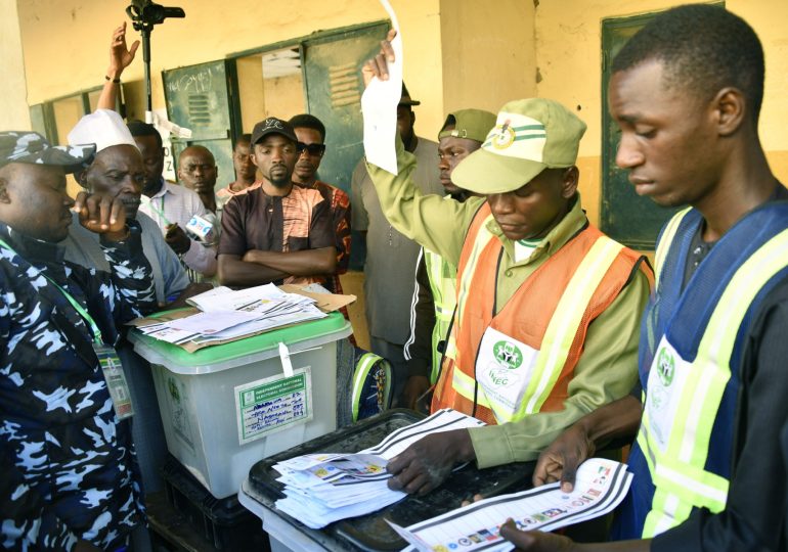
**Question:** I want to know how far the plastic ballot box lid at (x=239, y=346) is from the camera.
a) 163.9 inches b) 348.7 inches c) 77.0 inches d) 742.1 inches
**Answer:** c

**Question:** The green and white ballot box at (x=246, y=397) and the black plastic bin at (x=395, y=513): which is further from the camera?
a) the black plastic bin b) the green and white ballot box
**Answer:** b

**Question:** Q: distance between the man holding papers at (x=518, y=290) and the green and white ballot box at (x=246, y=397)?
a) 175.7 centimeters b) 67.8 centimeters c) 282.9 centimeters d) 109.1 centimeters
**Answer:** b

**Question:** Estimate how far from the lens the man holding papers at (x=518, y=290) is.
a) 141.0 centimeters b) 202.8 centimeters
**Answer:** b

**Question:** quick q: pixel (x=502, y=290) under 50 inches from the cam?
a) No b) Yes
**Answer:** a

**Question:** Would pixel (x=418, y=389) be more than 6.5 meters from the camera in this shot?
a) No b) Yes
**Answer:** a

